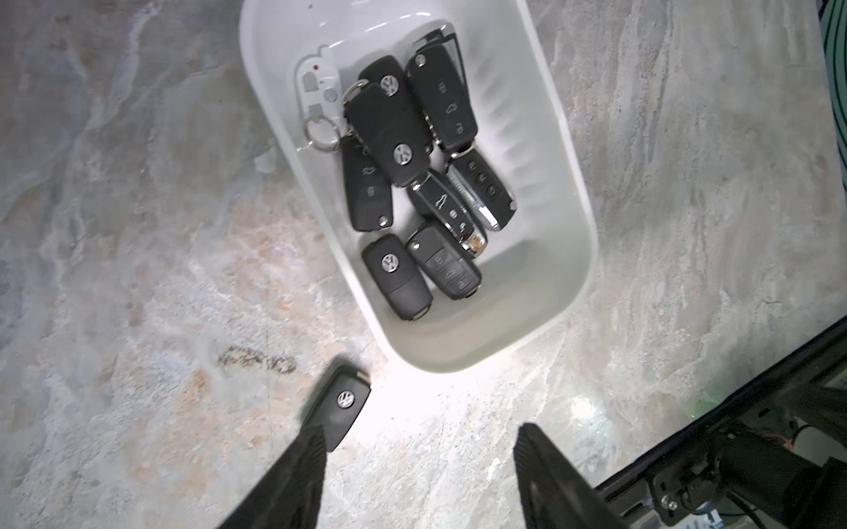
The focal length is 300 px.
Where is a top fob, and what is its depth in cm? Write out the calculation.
Location: (386, 122)
Endpoints: (363, 69), (412, 181)
Size in the image = √((412 - 363)² + (181 - 69)²) = 122 px
Actual size ≈ 8.2 cm
Depth = focal length × actual size / size in the image = 300 × 8.2 / 122 = 20.2 cm
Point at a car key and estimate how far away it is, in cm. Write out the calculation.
Location: (389, 263)
Endpoints: (377, 240), (421, 316)
Size in the image = √((421 - 377)² + (316 - 240)²) = 88 px
Actual size ≈ 6.7 cm
Depth = focal length × actual size / size in the image = 300 × 6.7 / 88 = 22.8 cm
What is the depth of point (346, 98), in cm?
21.5
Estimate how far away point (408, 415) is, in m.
0.260
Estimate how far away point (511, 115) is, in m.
0.238
